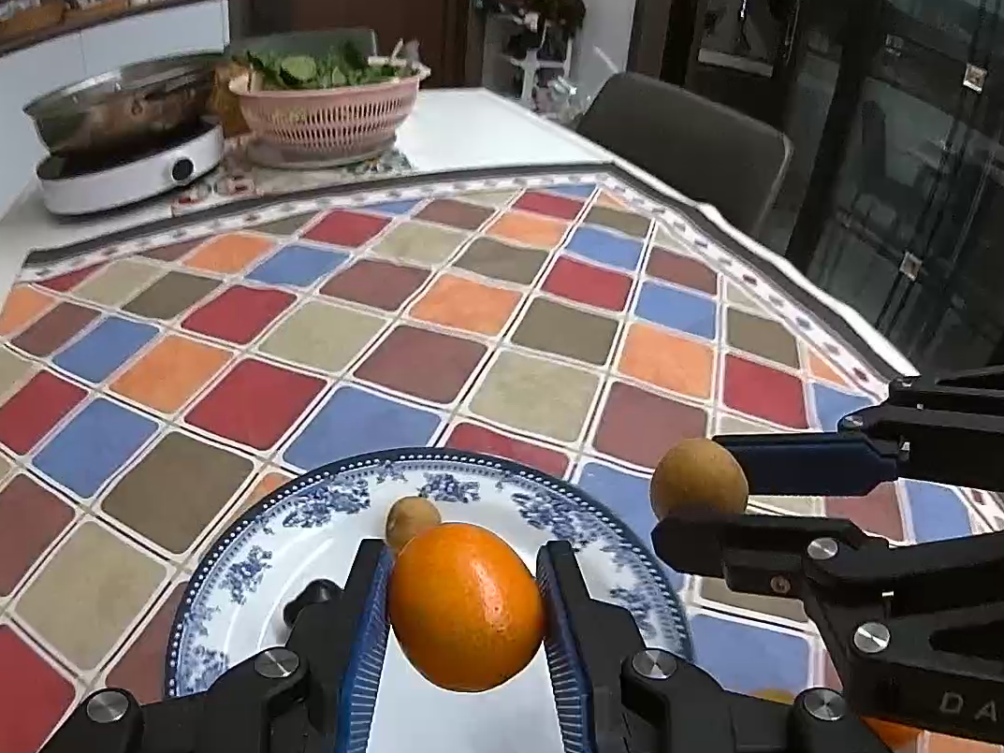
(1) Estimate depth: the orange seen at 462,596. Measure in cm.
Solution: 9.6 cm
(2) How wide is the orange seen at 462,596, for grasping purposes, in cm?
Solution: 2.7 cm
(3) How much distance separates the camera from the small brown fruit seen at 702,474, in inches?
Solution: 5.4 in
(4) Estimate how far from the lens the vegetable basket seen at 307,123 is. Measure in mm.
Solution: 562 mm
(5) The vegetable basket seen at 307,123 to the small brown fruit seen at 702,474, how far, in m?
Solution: 0.589 m
